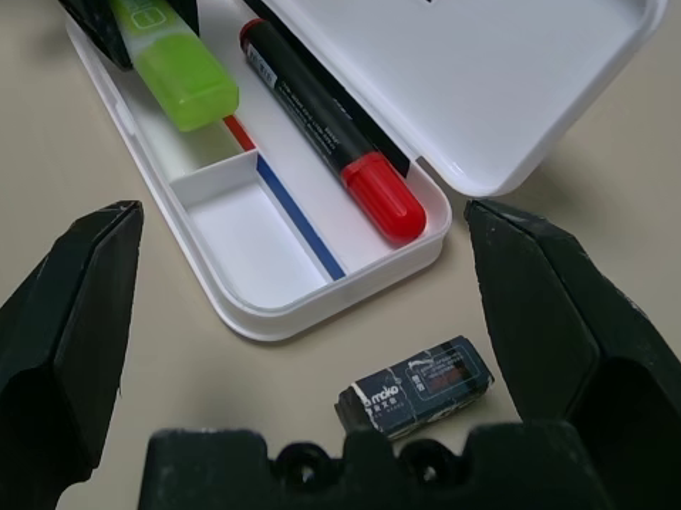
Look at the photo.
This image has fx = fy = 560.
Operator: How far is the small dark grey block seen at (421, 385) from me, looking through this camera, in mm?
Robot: 153 millimeters.
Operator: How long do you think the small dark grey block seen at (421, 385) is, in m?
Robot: 0.043 meters.
